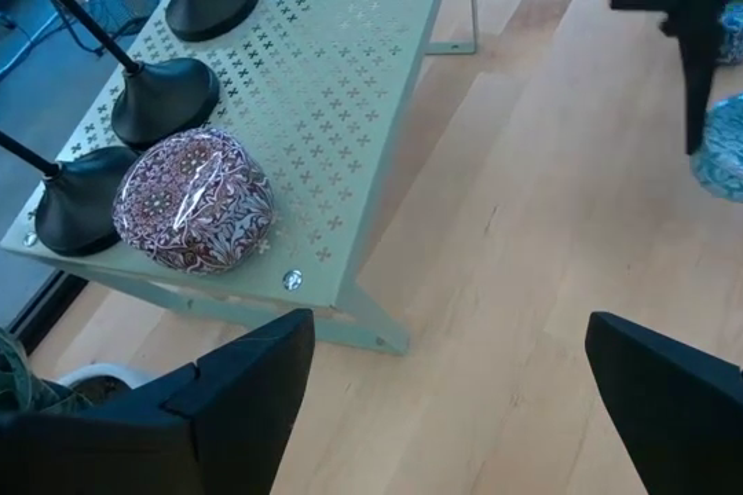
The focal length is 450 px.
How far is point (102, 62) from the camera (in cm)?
220.4
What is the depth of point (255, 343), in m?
0.084
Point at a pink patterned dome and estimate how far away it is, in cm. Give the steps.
Location: (194, 200)
Edges: (143, 154), (246, 257)
Size in the image = √((246 - 143)² + (257 - 154)²) = 146 px
Actual size ≈ 6.3 cm
Depth = focal length · actual size / size in the image = 450 · 6.3 / 146 = 19.4 cm
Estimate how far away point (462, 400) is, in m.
0.294
